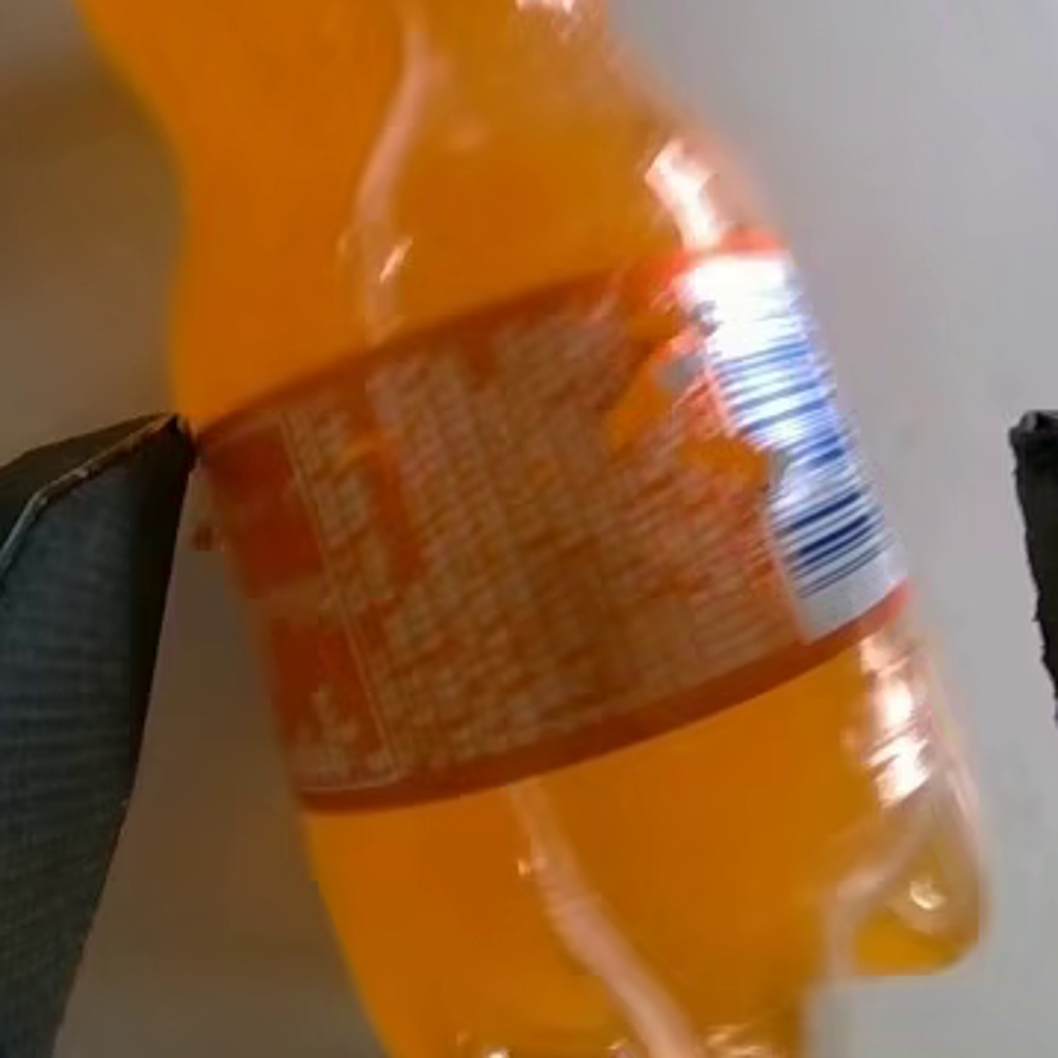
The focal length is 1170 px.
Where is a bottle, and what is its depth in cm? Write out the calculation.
Pixel: (555, 537)
Edge pixels: (202, 438), (787, 265)
Size in the image = sqrt((787 - 202)^2 + (438 - 265)^2) = 610 px
Physical size: about 4.7 cm
Distance from the camera = focal length * physical size / size in the image = 1170 * 4.7 / 610 = 9.0 cm
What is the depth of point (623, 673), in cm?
8.6
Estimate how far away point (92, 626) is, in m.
0.080
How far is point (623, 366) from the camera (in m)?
0.087
